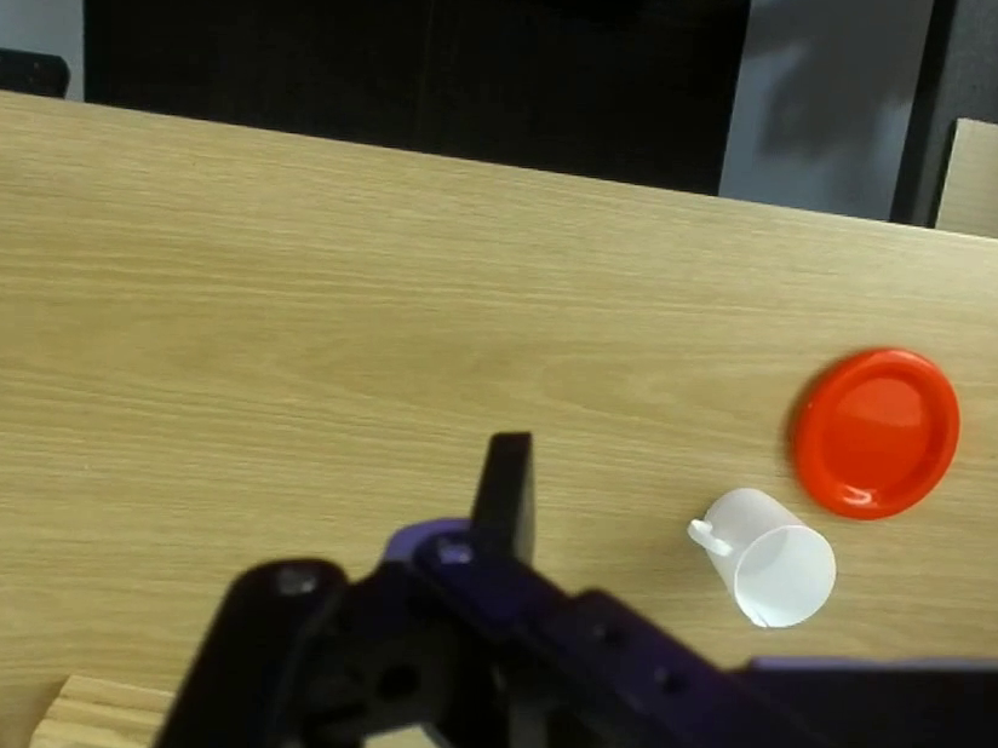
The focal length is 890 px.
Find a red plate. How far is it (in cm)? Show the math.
Location: (876, 431)
Opposite edges: (876, 350), (876, 518)
Apparent size = 518 − 350 = 168 px
Actual size ≈ 13.2 cm
Depth = focal length × actual size ÷ apparent size = 890 × 13.2 ÷ 168 = 69.9 cm
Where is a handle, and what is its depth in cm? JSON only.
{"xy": [698, 528], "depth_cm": 62.2}
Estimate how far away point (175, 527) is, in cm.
59.4
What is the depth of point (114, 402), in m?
0.569
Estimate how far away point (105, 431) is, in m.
0.571
